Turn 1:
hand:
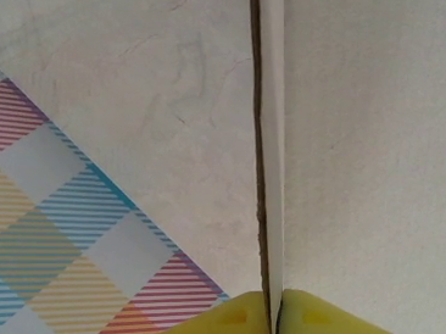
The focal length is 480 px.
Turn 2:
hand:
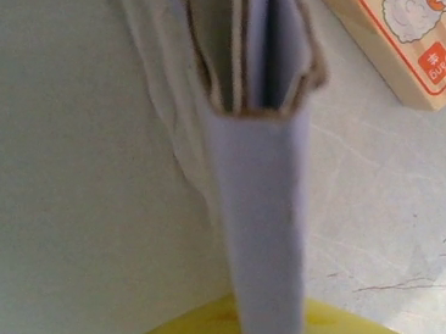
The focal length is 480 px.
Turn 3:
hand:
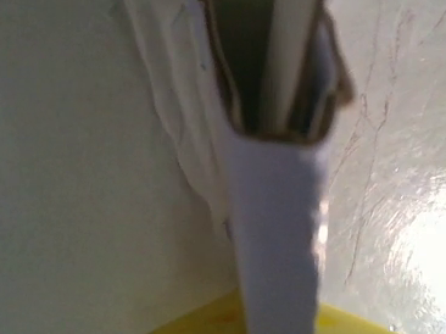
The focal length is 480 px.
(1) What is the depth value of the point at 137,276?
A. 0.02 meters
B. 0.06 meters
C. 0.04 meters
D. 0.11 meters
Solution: D. 0.11 meters
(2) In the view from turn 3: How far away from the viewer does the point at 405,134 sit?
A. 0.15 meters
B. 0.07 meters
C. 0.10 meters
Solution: C. 0.10 meters
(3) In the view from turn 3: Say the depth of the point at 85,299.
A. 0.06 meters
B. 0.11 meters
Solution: B. 0.11 meters
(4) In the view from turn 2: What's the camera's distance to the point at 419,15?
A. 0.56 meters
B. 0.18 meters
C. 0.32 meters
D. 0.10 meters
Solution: D. 0.10 meters
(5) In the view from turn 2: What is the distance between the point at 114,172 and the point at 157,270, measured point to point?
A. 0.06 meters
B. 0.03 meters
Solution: B. 0.03 meters
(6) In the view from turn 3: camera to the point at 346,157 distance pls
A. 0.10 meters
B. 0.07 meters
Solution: A. 0.10 meters
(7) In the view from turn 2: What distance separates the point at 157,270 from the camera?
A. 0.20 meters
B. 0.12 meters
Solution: B. 0.12 meters
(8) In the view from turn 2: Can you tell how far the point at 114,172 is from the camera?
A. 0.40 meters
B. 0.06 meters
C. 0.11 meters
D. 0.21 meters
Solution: C. 0.11 meters
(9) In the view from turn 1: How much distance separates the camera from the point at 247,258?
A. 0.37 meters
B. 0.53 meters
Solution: B. 0.53 meters
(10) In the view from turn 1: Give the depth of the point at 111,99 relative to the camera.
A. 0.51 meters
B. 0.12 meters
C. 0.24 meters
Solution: A. 0.51 meters
